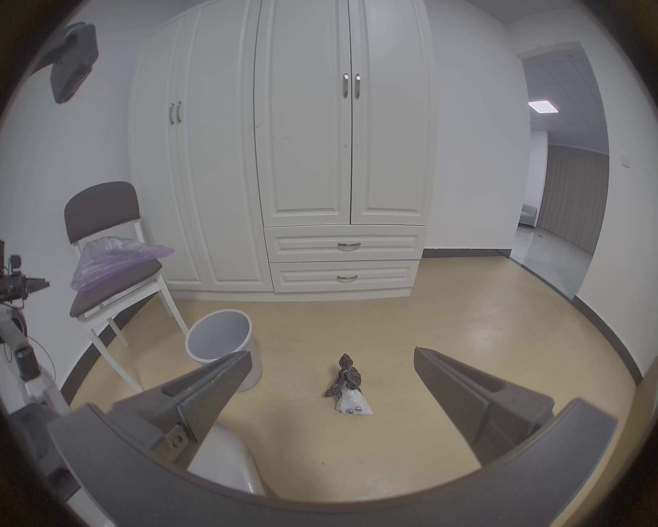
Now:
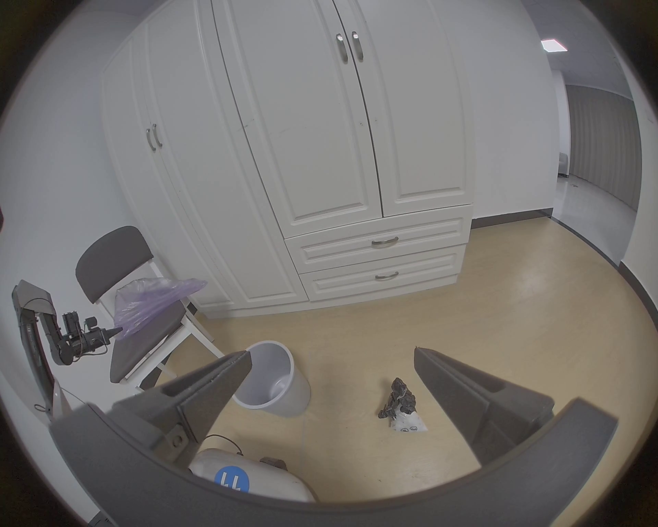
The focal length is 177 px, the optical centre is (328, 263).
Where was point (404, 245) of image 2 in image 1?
[365, 252]
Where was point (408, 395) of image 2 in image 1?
[353, 371]
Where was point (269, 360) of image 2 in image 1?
[227, 327]
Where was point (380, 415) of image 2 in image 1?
[327, 394]
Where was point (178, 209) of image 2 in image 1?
[176, 180]
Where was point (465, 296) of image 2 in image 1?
[416, 307]
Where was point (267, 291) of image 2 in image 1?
[237, 275]
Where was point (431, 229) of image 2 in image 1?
[389, 241]
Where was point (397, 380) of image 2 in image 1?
[345, 355]
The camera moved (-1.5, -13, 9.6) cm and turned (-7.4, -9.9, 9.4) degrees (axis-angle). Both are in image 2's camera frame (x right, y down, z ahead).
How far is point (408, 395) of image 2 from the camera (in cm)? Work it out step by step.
Same point in image 1: (353, 371)
Lens distortion: too large to triangulate
Estimated depth ≈ 40.0 cm
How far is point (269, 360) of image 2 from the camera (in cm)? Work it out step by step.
Same point in image 1: (227, 327)
Lens distortion: too large to triangulate
Estimated depth ≈ 59.5 cm
